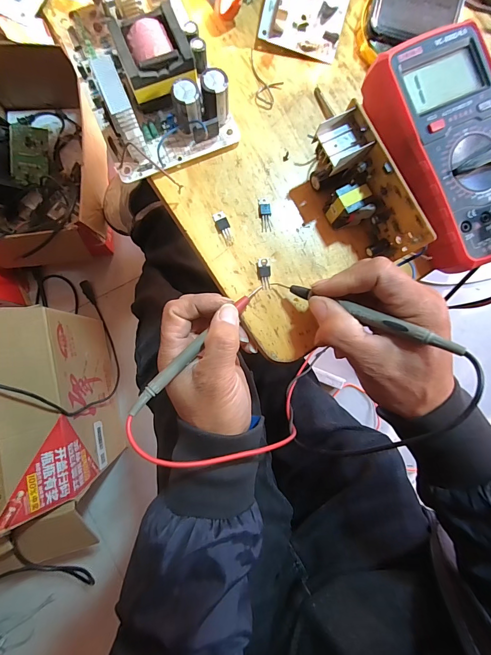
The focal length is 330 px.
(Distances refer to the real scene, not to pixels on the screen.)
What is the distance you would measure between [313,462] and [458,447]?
8.87 inches

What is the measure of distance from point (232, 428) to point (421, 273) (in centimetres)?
21.4

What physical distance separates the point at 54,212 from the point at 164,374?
68.6 cm

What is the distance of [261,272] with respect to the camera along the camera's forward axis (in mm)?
285

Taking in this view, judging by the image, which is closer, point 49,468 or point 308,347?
point 308,347

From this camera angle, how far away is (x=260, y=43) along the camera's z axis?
0.988 feet

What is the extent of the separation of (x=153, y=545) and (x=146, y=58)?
367 millimetres

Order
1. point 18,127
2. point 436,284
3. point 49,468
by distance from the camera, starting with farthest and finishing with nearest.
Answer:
1. point 436,284
2. point 18,127
3. point 49,468

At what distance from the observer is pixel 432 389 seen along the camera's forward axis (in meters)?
0.233

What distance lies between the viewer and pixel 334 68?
30.5cm

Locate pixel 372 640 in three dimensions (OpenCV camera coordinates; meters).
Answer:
(0.111, 0.273, 0.289)

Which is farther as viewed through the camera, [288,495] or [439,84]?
[288,495]

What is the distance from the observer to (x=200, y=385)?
24.7 cm

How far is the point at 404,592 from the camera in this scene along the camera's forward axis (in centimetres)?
32.6

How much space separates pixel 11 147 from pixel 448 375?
3.167ft

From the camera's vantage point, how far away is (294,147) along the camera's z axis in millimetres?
298

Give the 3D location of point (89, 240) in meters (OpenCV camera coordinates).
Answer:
(-0.329, -0.183, 0.698)

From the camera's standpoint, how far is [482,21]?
31.5 cm

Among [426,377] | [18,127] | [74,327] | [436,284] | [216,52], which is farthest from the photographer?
[436,284]

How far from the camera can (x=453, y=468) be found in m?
0.247

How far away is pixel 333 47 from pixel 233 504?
0.407 meters

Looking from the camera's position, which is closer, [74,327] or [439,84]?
[439,84]

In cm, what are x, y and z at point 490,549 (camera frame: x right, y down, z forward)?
(17.9, 16.3, 24.2)
